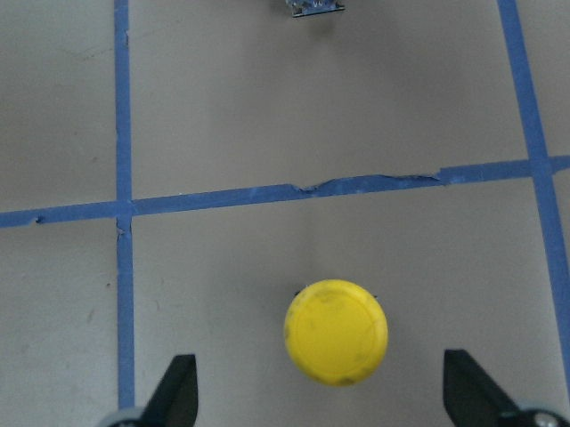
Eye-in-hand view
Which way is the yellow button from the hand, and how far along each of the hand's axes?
right: 0.6 cm / up: 1.7 cm / back: 0.9 cm
